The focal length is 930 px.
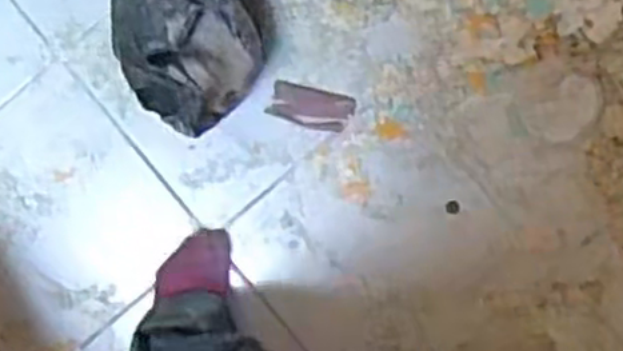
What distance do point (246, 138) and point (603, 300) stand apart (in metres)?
0.473

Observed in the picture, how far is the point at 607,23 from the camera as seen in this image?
1063 mm

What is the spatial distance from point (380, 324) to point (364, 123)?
245 millimetres

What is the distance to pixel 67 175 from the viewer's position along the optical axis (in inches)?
45.56

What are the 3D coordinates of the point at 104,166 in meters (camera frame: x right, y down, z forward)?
(-0.260, -0.012, 1.158)

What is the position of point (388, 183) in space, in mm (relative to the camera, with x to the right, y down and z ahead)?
(95, 9, 1153)

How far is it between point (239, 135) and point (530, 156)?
0.356 metres

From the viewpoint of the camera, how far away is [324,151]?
3.772ft

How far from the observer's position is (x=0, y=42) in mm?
1133

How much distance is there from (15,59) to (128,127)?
0.550ft

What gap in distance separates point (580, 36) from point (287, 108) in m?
0.357

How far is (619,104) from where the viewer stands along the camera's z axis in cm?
112.6

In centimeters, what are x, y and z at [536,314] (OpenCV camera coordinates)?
(27.2, 16.6, 115.3)

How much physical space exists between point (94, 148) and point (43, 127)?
68 mm

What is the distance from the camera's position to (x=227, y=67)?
111.3 cm

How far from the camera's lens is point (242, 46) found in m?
1.100

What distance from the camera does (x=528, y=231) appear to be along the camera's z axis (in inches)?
45.37

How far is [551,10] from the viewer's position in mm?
1083
